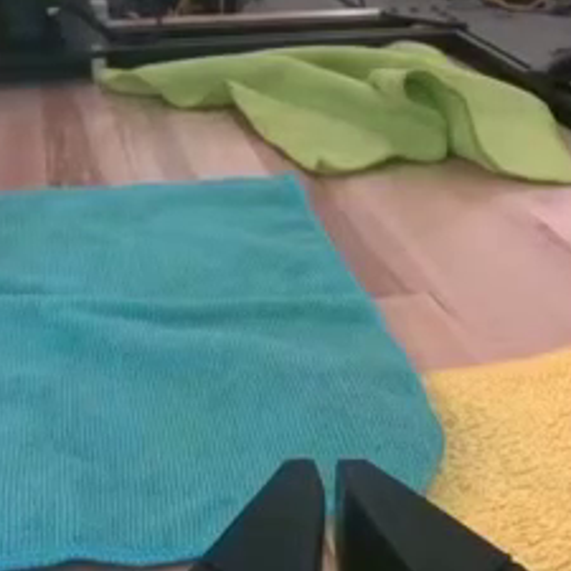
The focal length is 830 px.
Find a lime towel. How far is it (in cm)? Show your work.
Position in the image: (354, 105)
Edge pixels: (160, 98), (553, 116)
Apparent size = √((553 - 160)² + (116 - 98)²) = 393 px
True size ≈ 27.9 cm
Distance = focal length × true size / apparent size = 830 × 27.9 / 393 = 58.9 cm
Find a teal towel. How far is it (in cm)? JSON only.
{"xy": [21, 402], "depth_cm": 31.8}
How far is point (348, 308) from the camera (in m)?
0.38
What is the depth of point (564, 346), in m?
0.35
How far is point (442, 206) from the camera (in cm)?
46.9
